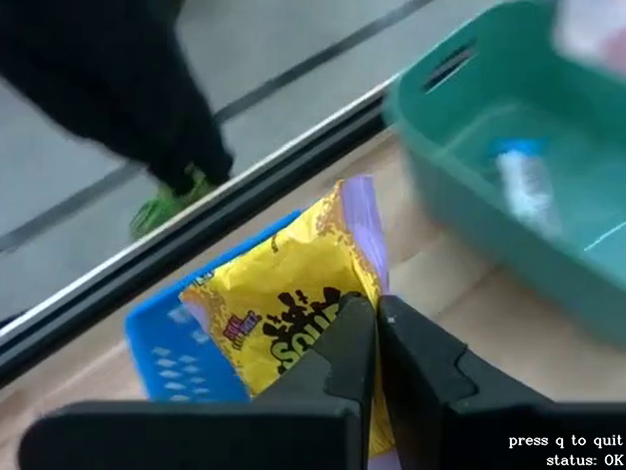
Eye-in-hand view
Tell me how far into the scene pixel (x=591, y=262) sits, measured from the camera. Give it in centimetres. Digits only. 16.4
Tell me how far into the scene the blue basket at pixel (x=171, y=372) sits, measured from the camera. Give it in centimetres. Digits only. 22.1
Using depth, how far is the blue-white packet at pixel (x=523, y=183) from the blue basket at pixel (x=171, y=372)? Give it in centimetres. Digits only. 23.2
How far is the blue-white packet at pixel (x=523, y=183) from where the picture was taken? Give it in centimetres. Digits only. 25.7
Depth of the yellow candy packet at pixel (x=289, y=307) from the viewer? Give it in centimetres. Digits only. 11.8
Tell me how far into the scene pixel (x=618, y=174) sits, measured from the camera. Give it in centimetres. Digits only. 26.6
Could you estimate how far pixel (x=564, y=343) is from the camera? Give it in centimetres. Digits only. 22.4
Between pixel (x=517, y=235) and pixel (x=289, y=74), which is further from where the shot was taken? pixel (x=289, y=74)
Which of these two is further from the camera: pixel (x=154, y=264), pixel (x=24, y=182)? pixel (x=24, y=182)
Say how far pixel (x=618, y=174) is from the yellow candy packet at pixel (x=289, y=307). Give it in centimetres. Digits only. 26.3
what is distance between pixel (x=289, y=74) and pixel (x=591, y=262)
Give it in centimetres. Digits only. 167.5
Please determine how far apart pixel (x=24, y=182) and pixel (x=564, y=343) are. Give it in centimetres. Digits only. 181.8
